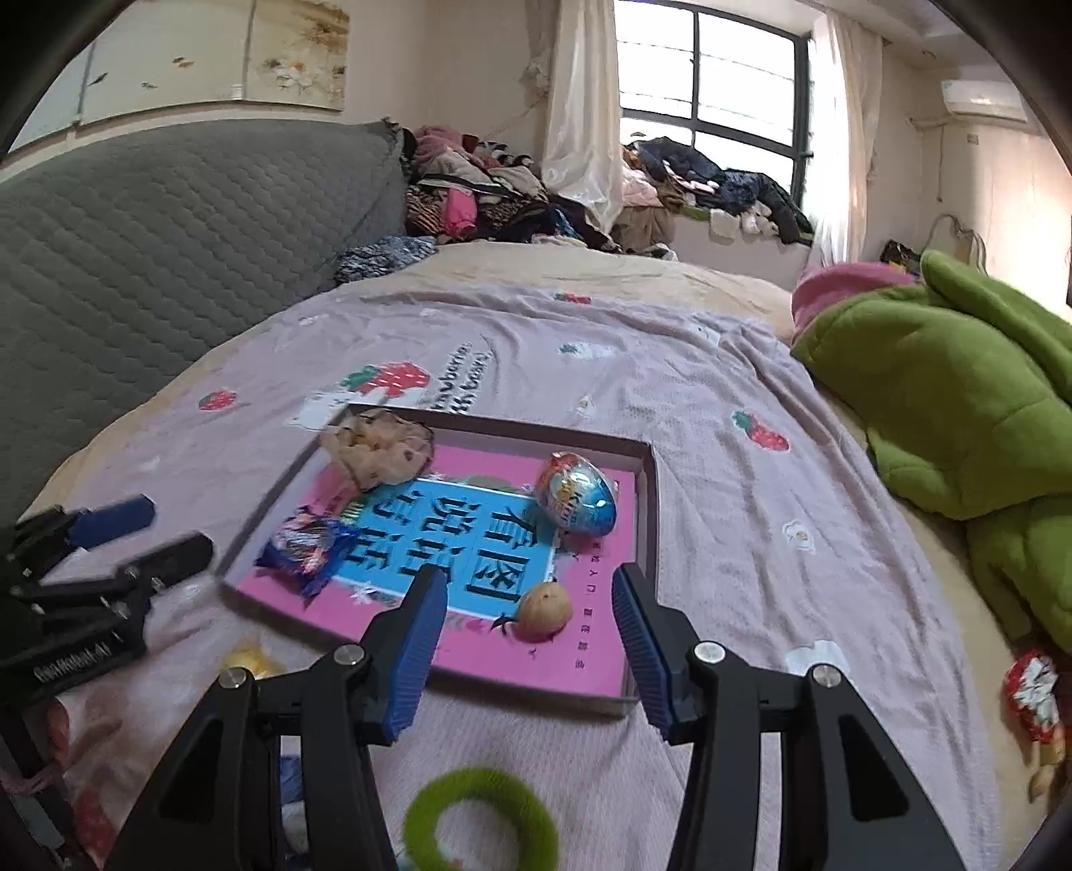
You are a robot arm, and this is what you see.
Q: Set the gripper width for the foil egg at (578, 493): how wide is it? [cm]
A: Looks like 6.6 cm.
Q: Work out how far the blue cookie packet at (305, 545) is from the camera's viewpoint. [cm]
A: The camera is 25.9 cm from the blue cookie packet at (305, 545).
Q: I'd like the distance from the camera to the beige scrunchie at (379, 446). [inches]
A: Roughly 13.1 in from the viewpoint.
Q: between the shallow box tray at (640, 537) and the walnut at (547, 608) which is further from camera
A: Farther: the shallow box tray
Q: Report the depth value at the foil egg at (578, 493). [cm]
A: Approximately 28.0 cm.
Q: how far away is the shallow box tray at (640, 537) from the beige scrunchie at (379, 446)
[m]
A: Straight line: 0.225 m.
